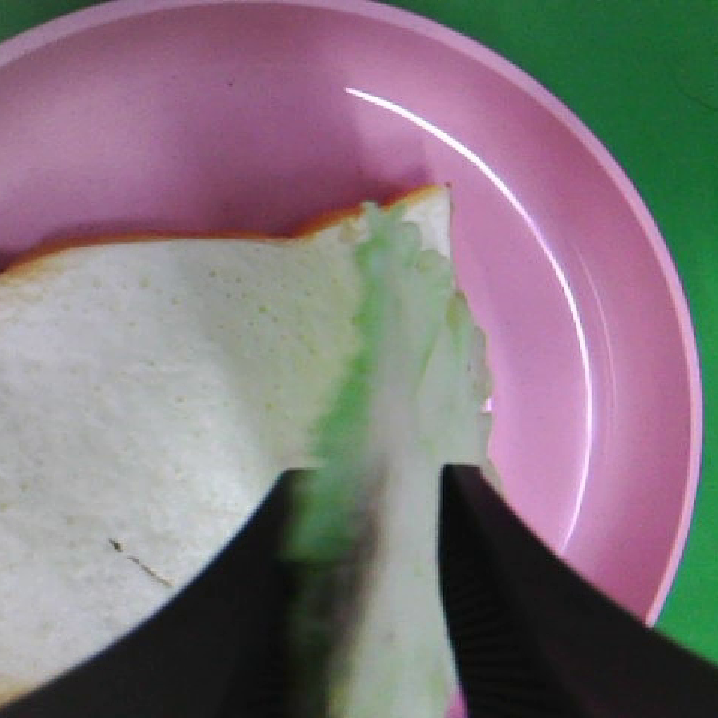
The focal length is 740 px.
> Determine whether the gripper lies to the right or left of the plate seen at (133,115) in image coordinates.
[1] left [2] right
[2]
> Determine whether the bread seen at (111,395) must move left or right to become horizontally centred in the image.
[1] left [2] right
[2]
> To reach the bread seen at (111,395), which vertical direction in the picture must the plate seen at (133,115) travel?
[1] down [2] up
[1]
